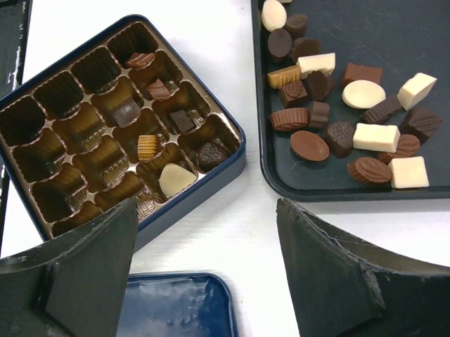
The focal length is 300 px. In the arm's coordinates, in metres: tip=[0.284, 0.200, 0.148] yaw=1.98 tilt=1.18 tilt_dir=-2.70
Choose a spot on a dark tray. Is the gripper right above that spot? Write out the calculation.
Dark tray: pixel (178, 305)
Spot straight below the gripper: (220, 230)
Error right in the picture ≈ -0.038 m
Error up in the picture ≈ -0.064 m
Picture right, in the arm's axes = (cos(yaw), sin(yaw)) = (cos(1.98), sin(1.98)) = (-0.398, 0.917)
Picture up, in the arm's axes = (-sin(yaw), cos(yaw)) = (-0.917, -0.398)
Move = error right × picture right + error up × picture up = -0.038 × (-0.398, 0.917) + (-0.064) × (-0.917, -0.398) = (0.074, -0.009) m
Goal = tip + move = (0.284, 0.200) + (0.074, -0.009) = (0.358, 0.191) m
Distance to move = √(0.074² + (-0.009)²) = 0.075 m
Lined up (within 0.02 m)? 0.075 ≥ 0.02, so no
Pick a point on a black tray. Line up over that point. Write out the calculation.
Black tray: pixel (444, 40)
Spot straight below the gripper: (220, 230)
Error right in the picture ≈ 0.235 m
Error up in the picture ≈ 0.191 m
Picture right, in the arm's axes = (cos(yaw), sin(yaw)) = (cos(1.98), sin(1.98)) = (-0.398, 0.917)
Picture up, in the arm's axes = (-sin(yaw), cos(yaw)) = (-0.917, -0.398)
Move = error right × picture right + error up × picture up = 0.235 × (-0.398, 0.917) + 0.191 × (-0.917, -0.398) = (-0.269, 0.139) m
Goal = tip + move = (0.284, 0.200) + (-0.269, 0.139) = (0.015, 0.339) m
Distance to move = √((-0.269)² + 0.139²) = 0.303 m
Lined up before moving (within 0.02 m)? 0.303 ≥ 0.02, so no
